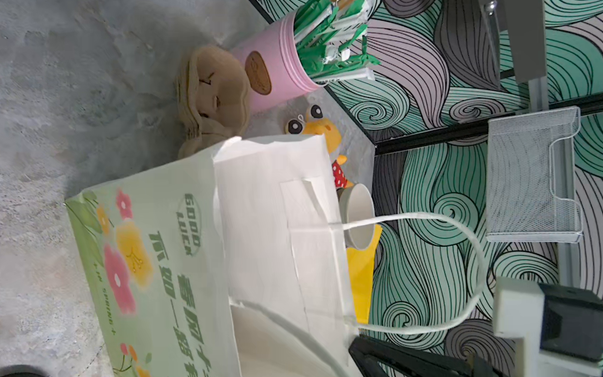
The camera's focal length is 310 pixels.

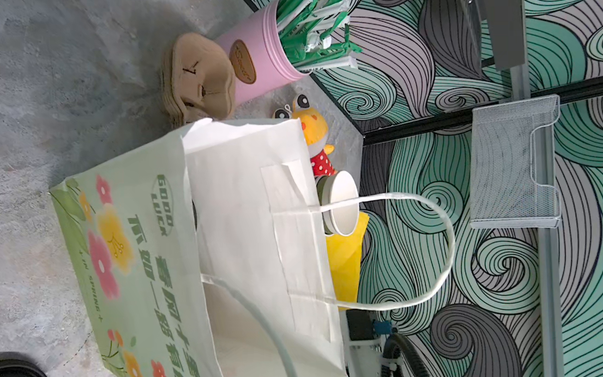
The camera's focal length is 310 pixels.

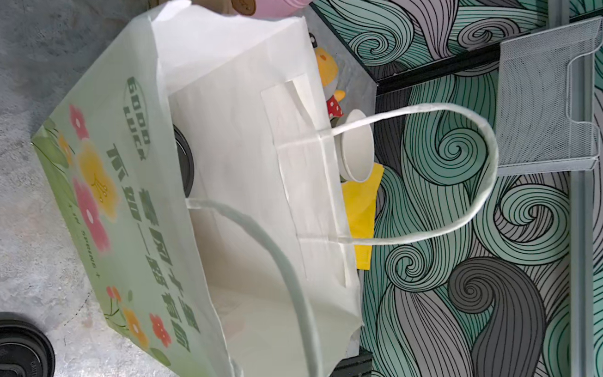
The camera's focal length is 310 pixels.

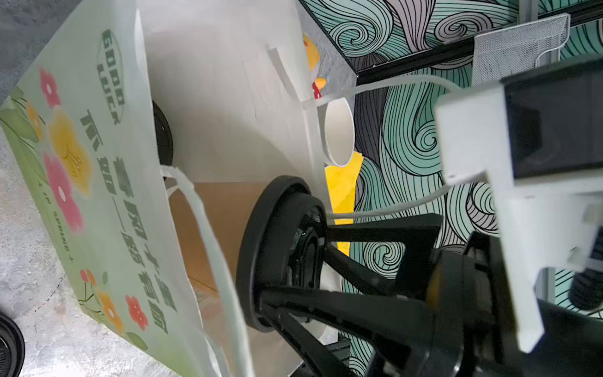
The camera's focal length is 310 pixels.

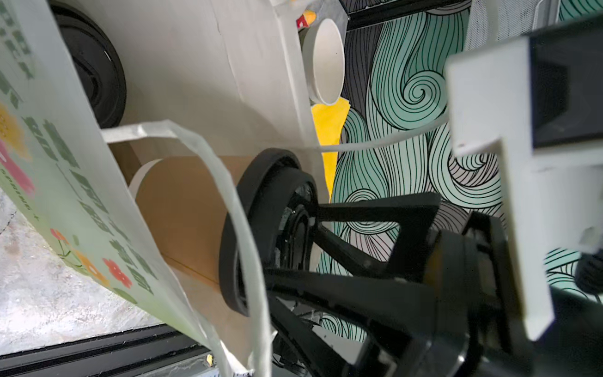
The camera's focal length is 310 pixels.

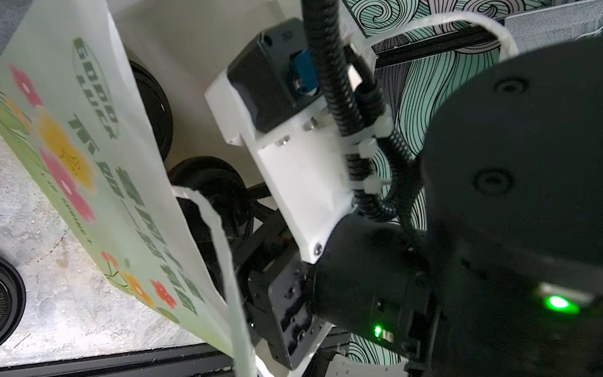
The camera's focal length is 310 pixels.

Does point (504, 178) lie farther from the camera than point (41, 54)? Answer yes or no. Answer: No
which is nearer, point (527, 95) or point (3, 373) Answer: Point (527, 95) is the nearer one.
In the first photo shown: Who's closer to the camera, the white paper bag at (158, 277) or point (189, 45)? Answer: The white paper bag at (158, 277), I think.
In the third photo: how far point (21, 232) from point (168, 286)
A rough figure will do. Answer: My estimate is 0.23 m.
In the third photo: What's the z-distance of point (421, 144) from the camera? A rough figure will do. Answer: About 0.94 m from the camera.
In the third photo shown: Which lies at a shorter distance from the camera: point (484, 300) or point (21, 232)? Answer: That's point (21, 232).
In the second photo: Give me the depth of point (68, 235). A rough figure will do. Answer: That's 0.30 m.
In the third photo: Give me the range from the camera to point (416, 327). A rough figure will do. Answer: It's roughly 0.83 m from the lens.
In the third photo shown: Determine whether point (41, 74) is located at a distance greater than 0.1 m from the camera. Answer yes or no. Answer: Yes
